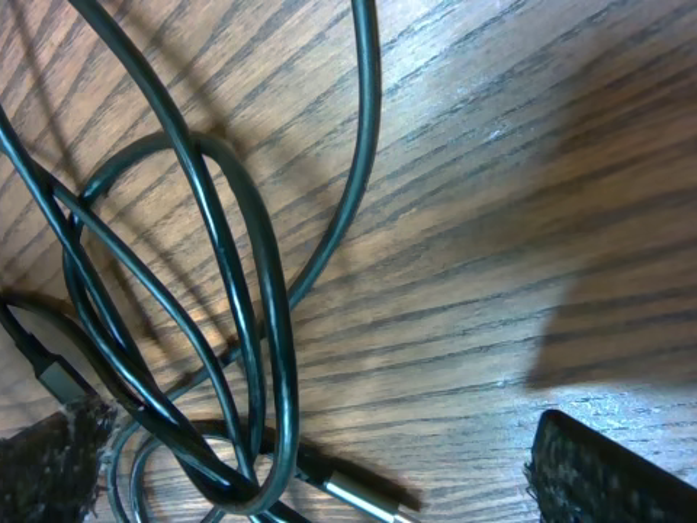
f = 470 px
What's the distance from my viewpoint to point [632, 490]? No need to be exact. 7 centimeters
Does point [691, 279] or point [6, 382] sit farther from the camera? point [6, 382]
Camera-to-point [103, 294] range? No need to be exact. 14 centimeters
